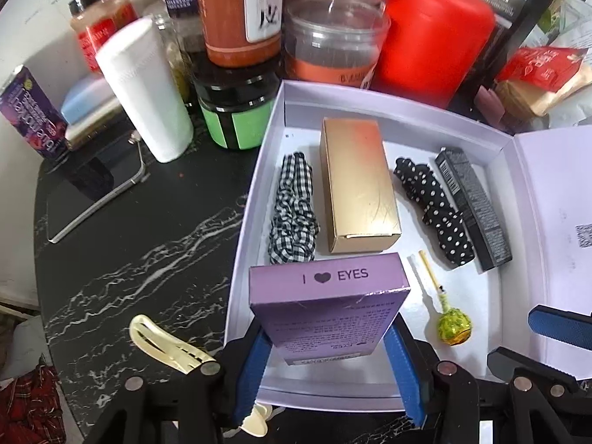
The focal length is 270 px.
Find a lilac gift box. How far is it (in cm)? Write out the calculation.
Location: (321, 310)
Edges: (257, 317), (402, 302)
Apparent size = √((402 - 257)² + (317 - 302)²) = 146 px
Physical size ≈ 4.9 cm
Depth = focal length · physical size / apparent size = 270 · 4.9 / 146 = 9.1 cm
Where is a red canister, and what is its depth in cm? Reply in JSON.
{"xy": [413, 64], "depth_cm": 18.2}
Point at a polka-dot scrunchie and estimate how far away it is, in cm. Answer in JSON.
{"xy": [423, 188], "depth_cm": 20.0}
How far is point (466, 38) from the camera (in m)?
0.14
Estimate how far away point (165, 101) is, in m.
0.16
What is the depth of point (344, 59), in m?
0.17
